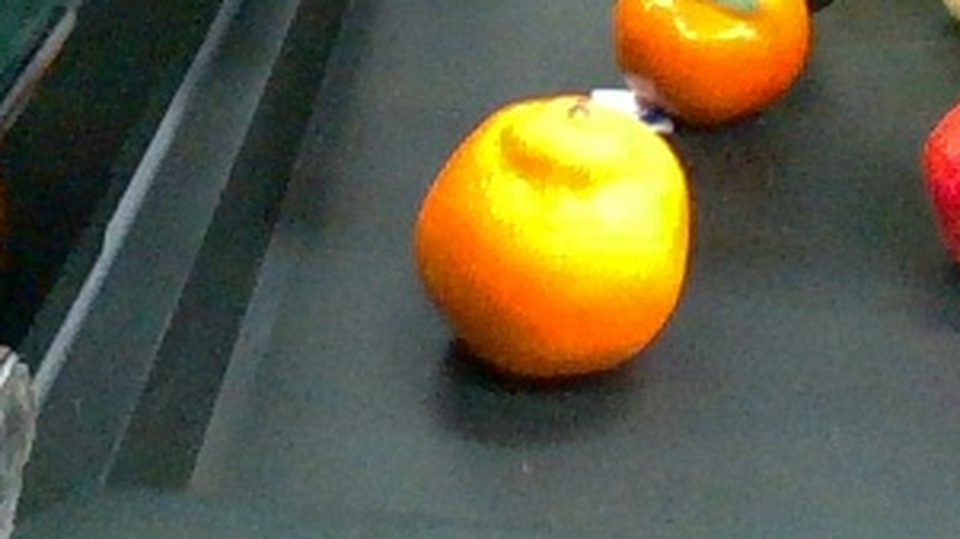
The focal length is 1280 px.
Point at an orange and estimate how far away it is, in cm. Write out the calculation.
Position in the image: (553, 234)
Edges: (541, 96), (567, 379)
Apparent size = √((567 − 541)² + (379 − 96)²) = 284 px
Real size ≈ 10.1 cm
Depth = focal length × real size / apparent size = 1280 × 10.1 / 284 = 45.5 cm
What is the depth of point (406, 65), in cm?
67.2
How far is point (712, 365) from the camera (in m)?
0.469
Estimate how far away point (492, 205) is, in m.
0.437
